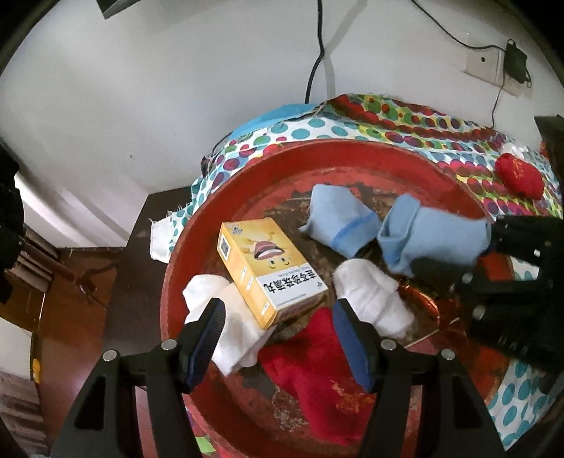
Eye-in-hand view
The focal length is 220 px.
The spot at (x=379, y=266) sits 18.0 cm from the camera.
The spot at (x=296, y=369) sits 12.1 cm from the camera.
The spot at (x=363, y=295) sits 13.4 cm from the camera.
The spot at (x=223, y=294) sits 15.5 cm from the camera.
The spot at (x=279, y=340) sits 16.7 cm from the camera.
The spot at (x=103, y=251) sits 111.4 cm from the camera.
